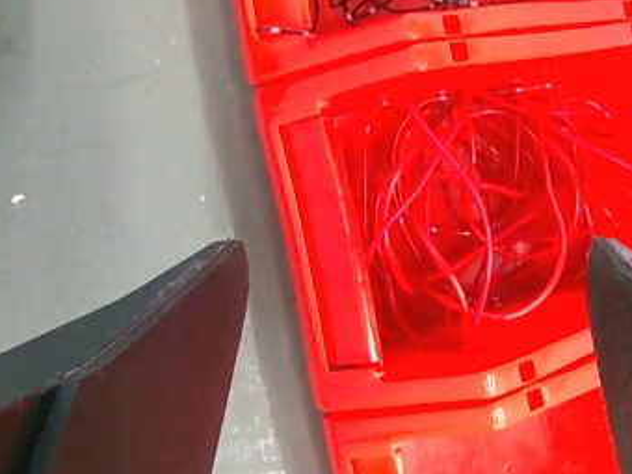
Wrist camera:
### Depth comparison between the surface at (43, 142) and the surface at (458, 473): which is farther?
surface at (458, 473)

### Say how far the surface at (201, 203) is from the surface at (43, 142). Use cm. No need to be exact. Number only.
6

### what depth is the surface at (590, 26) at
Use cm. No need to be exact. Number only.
26

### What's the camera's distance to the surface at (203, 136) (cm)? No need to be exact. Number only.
29

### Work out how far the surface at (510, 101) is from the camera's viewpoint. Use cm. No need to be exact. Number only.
32

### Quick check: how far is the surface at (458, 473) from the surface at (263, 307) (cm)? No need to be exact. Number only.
11

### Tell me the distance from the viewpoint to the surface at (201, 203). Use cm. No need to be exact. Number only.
29

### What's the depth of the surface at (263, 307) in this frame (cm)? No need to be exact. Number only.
29

